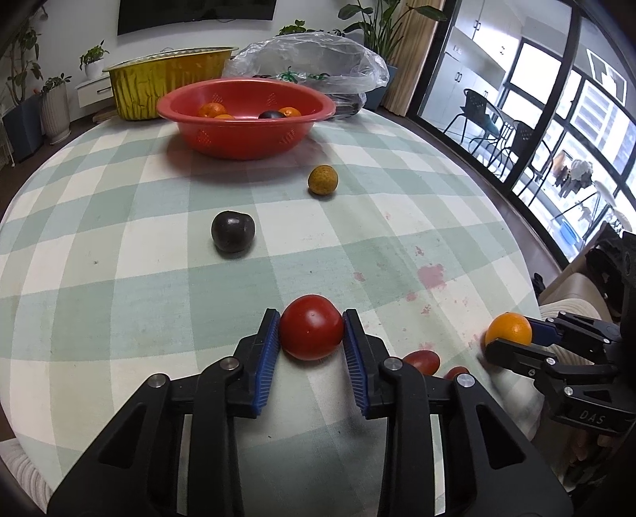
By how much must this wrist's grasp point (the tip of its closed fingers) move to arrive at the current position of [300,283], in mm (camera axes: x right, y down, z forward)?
(-6, -17, 21)

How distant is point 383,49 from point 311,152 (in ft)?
7.431

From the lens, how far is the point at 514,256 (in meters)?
0.230

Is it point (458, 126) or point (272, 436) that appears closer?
point (272, 436)

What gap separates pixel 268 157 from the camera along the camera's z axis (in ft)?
0.787

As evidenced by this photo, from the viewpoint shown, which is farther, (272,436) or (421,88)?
(421,88)

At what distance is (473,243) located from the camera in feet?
0.727

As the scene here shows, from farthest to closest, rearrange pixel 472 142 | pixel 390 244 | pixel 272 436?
pixel 472 142 > pixel 390 244 > pixel 272 436

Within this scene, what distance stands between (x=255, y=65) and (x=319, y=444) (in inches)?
19.53

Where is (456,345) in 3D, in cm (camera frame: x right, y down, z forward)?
(10.1, 6.3, 14.0)

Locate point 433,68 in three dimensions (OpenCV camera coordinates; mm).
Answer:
(1328, -2009, 1820)

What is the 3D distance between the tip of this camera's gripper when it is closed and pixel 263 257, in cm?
5.3

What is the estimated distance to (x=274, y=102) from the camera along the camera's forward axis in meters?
0.294

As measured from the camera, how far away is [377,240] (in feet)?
0.625

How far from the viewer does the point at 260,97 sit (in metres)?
0.290

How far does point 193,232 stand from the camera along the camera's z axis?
6.29 inches

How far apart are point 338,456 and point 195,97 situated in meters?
0.370

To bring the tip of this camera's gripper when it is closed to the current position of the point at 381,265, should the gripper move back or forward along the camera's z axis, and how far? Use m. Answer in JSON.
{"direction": "forward", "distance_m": 0.043}

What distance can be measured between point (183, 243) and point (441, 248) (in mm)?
214

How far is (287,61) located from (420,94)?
259.6 cm

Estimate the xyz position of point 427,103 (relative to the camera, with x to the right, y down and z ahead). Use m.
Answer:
(1.367, -1.770, 2.222)

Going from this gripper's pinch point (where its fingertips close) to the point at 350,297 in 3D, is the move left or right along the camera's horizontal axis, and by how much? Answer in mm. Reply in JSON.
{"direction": "right", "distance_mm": 26}

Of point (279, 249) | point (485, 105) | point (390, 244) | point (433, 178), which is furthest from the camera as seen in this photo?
point (485, 105)

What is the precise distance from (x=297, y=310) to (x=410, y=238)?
0.136 m

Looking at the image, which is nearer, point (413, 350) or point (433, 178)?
point (413, 350)

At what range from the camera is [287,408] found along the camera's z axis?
0.334 feet

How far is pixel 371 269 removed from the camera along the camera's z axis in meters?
0.170
